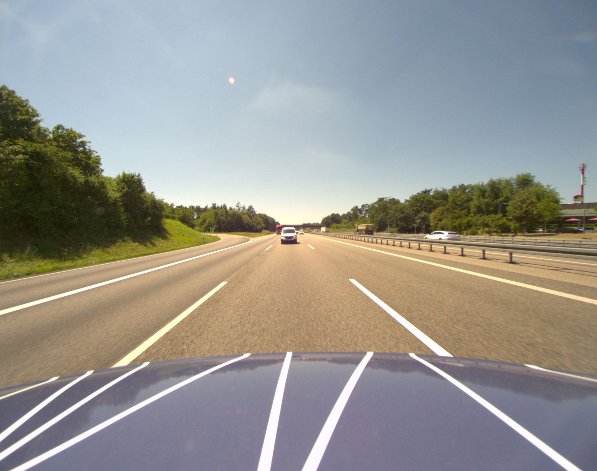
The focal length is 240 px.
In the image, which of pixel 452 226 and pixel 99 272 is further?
pixel 452 226

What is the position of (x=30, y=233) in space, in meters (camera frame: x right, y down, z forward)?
(-16.30, -0.15, 13.85)

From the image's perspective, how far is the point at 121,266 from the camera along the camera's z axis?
11.6 m

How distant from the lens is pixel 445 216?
7553 cm

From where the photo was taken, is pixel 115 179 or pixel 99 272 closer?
pixel 99 272

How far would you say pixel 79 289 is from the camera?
6939 mm

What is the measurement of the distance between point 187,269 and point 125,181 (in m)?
20.0

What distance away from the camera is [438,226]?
7357 cm

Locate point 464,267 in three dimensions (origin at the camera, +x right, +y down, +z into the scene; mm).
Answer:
(6562, 1259, 9749)

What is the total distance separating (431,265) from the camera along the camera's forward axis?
10.3m

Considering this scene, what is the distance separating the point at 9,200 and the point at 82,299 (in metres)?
12.9

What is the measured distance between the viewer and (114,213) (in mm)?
21436

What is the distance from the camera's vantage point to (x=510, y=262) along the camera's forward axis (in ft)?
36.9

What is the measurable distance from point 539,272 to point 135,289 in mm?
13210

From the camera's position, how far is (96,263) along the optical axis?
12523mm

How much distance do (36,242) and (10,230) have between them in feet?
4.00

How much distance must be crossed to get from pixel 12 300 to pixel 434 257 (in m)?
16.1

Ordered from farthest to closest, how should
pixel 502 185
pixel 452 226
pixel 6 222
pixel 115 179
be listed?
1. pixel 502 185
2. pixel 452 226
3. pixel 115 179
4. pixel 6 222

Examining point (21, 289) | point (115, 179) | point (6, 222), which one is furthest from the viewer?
point (115, 179)

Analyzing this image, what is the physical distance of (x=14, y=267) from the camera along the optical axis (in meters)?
10.4

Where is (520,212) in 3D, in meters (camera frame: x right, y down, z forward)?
(41.45, -4.24, 46.18)

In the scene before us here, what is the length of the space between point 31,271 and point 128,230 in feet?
47.7

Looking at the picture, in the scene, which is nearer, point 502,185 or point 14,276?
point 14,276
